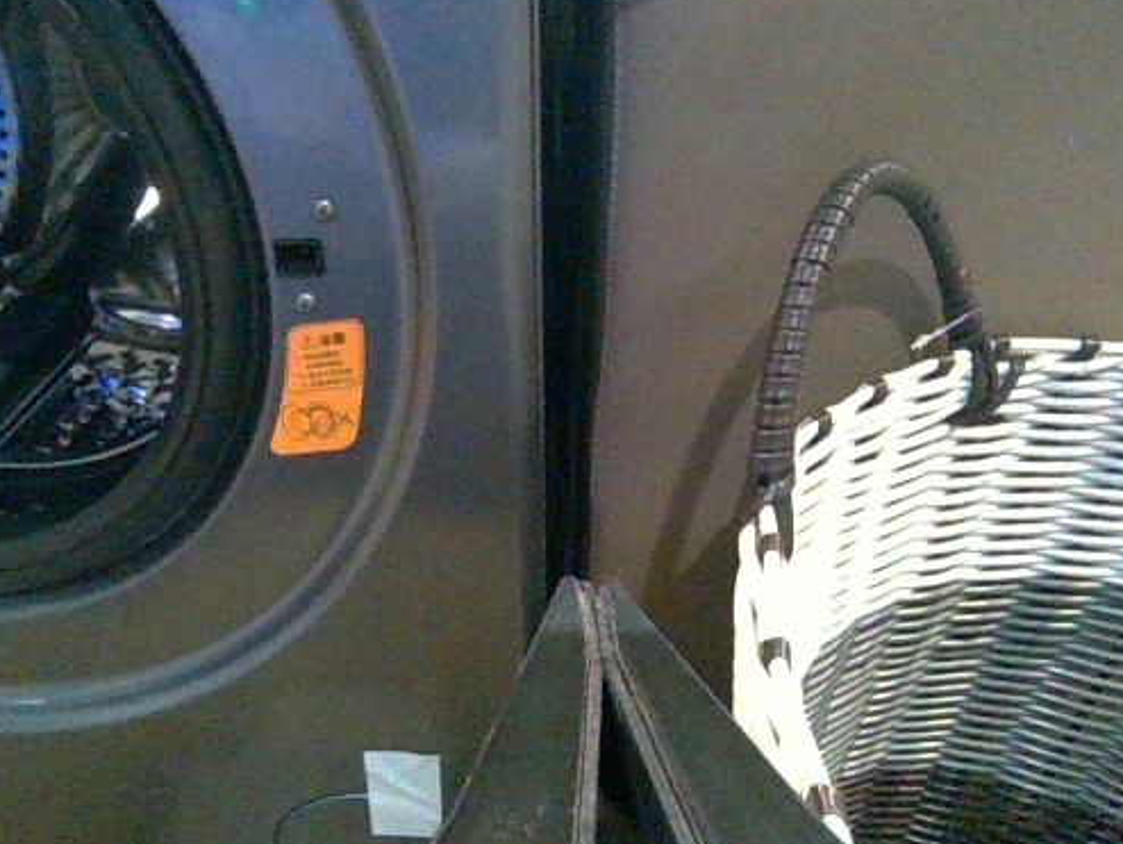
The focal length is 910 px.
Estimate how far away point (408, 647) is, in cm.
42.1
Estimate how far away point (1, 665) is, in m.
0.458
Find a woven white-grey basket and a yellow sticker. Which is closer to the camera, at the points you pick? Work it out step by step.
Woven white-grey basket: at (1035, 594), depth ≈ 39.3 cm
Yellow sticker: at (321, 390), depth ≈ 35.7 cm
Depths: 35.7 < 39.3
Closer to the camera: yellow sticker
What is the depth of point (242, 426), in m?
0.374
